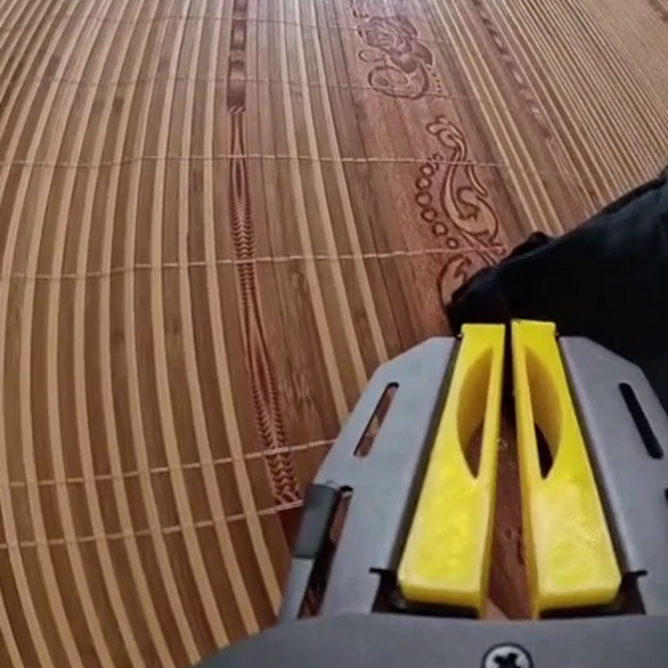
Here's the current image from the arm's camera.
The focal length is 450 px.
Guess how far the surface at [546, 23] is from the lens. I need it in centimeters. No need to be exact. Somewhere near 37 centimeters.
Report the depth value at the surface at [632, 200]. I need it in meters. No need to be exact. Somewhere near 0.26 meters.
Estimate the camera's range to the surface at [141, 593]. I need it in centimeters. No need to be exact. Close to 15 centimeters.
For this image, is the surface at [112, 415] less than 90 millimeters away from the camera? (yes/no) No
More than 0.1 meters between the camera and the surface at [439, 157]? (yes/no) Yes
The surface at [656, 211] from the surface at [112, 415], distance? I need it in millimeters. Around 327 millimeters, point to point.
